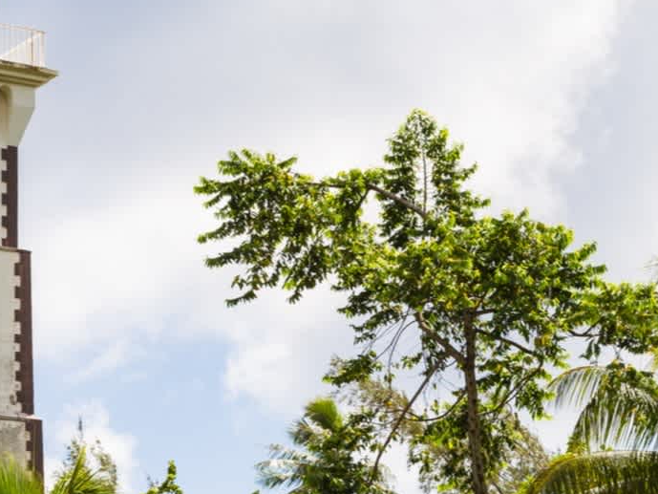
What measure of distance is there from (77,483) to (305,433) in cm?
1184

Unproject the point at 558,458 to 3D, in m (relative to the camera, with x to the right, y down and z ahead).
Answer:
(2.64, 2.44, 24.87)

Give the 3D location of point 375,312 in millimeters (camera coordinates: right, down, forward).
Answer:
(555, 786, 25578)

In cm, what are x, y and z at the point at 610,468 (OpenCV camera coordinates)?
(326, 257, 2496)

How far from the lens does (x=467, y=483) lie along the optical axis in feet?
86.8

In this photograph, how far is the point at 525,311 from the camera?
989 inches

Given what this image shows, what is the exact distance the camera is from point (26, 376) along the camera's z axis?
124ft

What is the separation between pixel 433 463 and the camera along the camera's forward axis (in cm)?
2871

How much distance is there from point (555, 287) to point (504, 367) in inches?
43.7

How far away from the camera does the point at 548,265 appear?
25294mm

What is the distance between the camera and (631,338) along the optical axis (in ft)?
83.2

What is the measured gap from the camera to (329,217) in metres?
25.9

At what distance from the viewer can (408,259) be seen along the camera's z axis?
2505 cm

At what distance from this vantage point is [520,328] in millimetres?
25350
